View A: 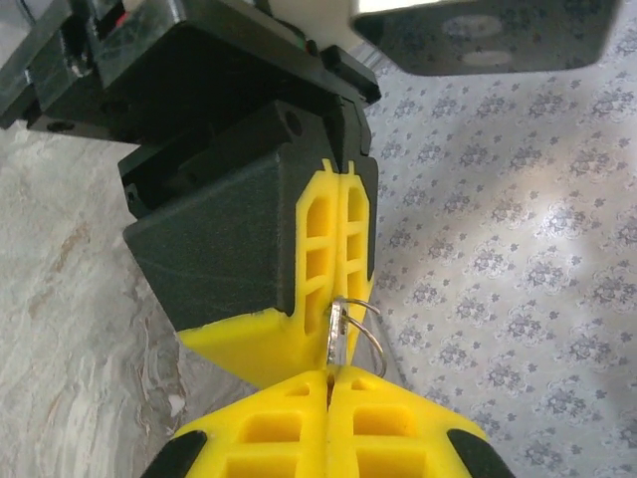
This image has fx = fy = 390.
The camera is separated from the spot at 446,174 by seven hundred fifteen millimetres.
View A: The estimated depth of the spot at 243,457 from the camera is sixty millimetres.
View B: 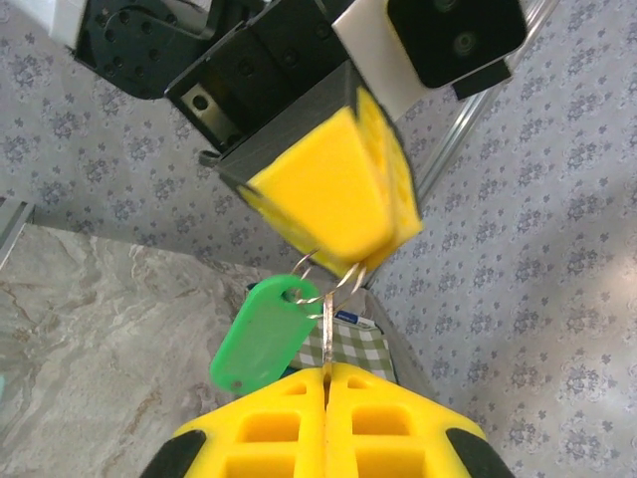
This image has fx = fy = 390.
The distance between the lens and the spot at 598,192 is five hundred ninety-five millimetres.
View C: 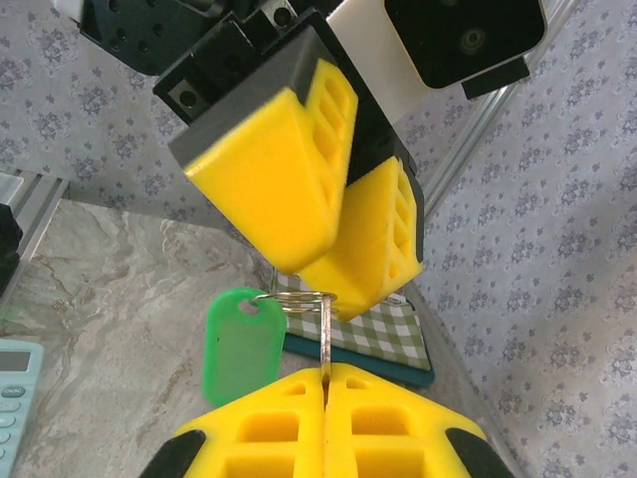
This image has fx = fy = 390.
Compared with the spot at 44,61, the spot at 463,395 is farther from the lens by one hundred one millimetres.
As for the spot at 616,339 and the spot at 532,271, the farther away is the spot at 532,271.
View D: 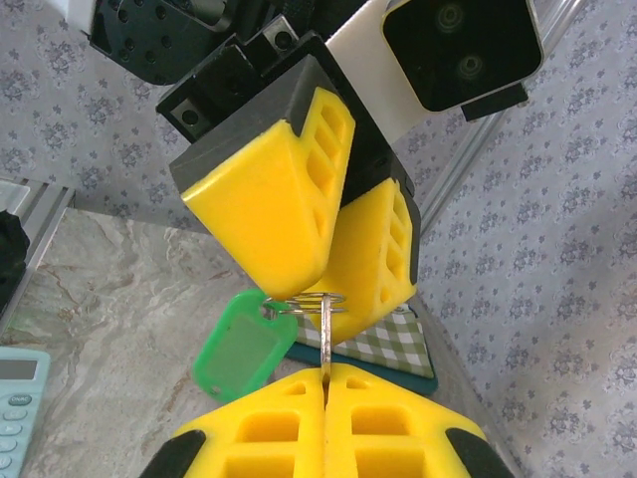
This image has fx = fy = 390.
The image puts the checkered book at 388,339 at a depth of seven hundred fourteen millimetres.
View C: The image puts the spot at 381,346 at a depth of six hundred seventy-four millimetres.
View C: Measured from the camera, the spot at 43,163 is six hundred sixty-seven millimetres away.
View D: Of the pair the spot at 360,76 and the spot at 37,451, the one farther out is the spot at 37,451.
